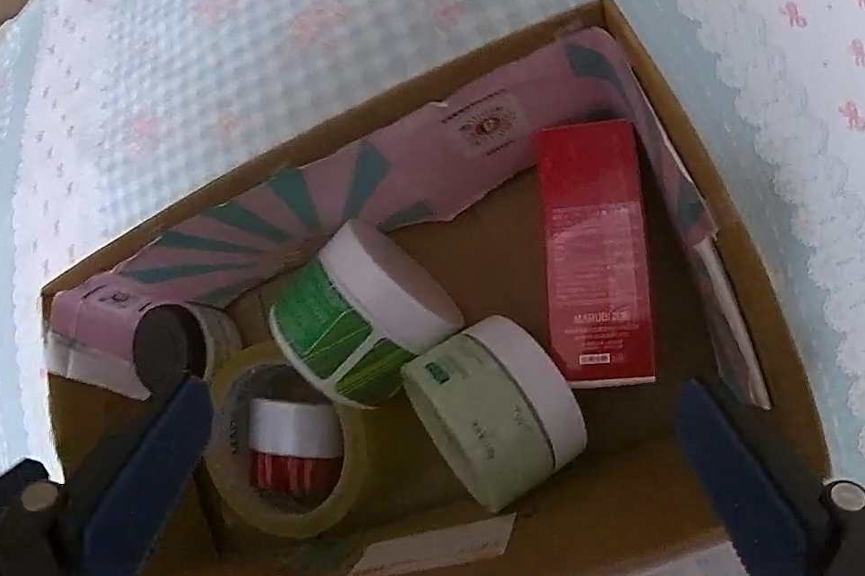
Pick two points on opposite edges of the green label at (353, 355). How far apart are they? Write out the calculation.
Actual size ~ 5.9 cm
Endpoints: (288, 290), (392, 393)
Size in the image = sqrt((392 - 288)**2 + (393 - 290)**2) = 146 px
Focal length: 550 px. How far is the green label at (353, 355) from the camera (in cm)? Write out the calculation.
Distance from the camera = focal length * actual size / size in the image = 550 * 5.9 / 146 = 22.2 cm
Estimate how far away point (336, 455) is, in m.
0.229
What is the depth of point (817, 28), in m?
0.215
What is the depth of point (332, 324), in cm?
20.4
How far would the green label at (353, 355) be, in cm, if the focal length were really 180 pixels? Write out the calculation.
Distance from the camera = focal length * actual size / size in the image = 180 * 5.9 / 146 = 7.3 cm
